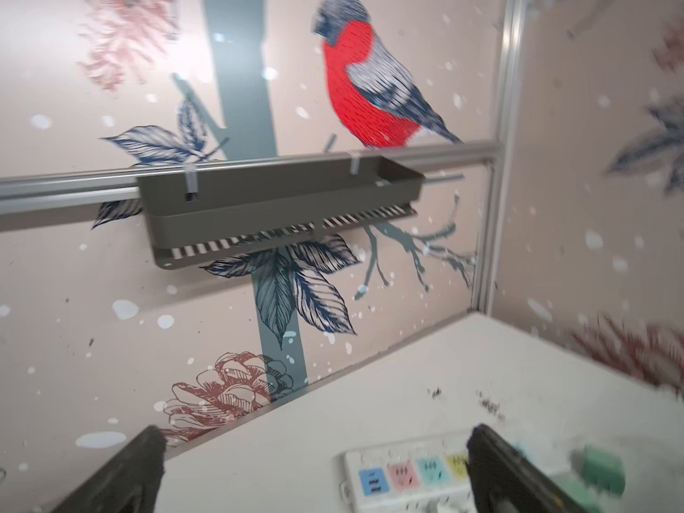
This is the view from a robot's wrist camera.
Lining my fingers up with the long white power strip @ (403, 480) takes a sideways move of 4.9in to the right.
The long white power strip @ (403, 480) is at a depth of 16.2in.
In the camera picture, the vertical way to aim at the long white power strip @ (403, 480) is down.
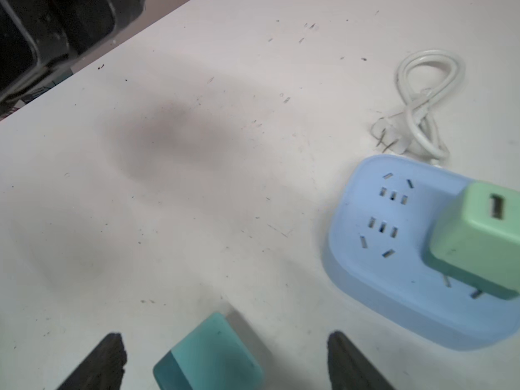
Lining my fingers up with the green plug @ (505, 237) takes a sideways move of 4.6in to the right.
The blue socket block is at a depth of 6.4in.
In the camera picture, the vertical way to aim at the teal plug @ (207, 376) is down.
